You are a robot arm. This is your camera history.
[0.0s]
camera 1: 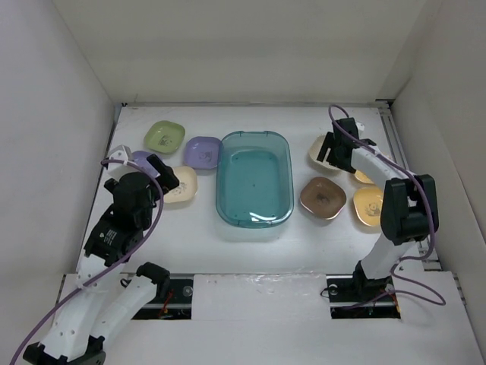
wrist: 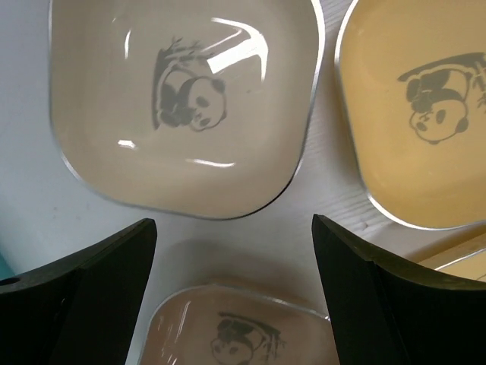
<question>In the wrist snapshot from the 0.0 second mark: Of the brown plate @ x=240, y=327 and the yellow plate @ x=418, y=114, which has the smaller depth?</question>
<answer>the yellow plate</answer>
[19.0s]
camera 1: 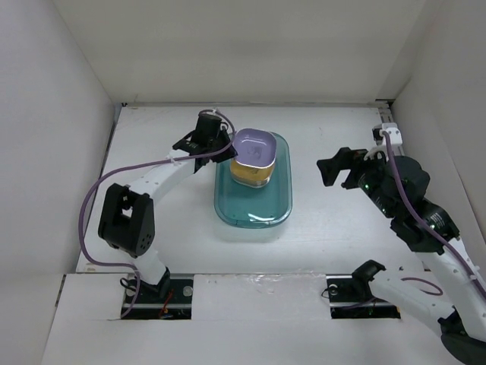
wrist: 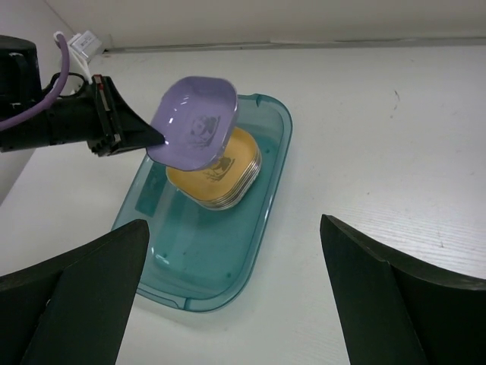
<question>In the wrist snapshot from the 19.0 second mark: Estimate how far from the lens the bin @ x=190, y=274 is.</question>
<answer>approximately 50.2 cm</answer>
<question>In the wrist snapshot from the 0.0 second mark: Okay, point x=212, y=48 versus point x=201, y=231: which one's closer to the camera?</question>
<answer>point x=212, y=48</answer>
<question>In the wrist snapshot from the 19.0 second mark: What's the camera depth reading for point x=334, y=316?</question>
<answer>approximately 41.5 cm</answer>
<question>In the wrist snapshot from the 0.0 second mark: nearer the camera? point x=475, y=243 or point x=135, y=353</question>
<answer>point x=475, y=243</answer>
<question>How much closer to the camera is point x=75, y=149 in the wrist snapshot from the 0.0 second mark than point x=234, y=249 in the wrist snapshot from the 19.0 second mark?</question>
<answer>29.4 cm</answer>
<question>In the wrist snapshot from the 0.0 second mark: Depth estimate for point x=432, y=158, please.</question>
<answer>approximately 19.1 cm</answer>
